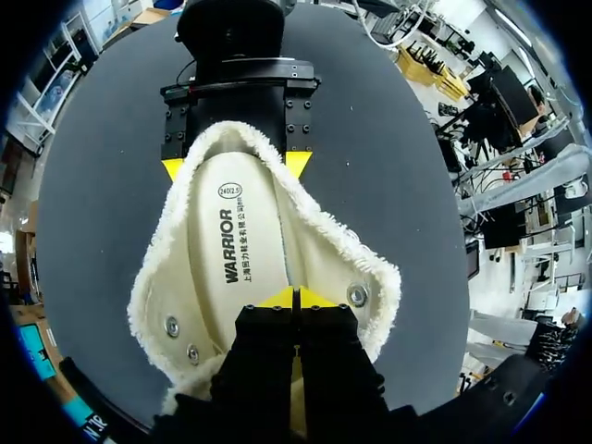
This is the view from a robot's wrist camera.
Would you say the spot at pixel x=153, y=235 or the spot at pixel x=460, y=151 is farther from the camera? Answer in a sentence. The spot at pixel x=460, y=151 is deeper.
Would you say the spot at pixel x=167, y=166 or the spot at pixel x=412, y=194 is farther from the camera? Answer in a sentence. The spot at pixel x=412, y=194 is deeper.
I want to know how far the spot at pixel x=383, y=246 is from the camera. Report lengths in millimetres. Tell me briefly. 171 mm from the camera.
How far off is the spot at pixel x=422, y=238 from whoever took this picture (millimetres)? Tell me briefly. About 182 mm from the camera.
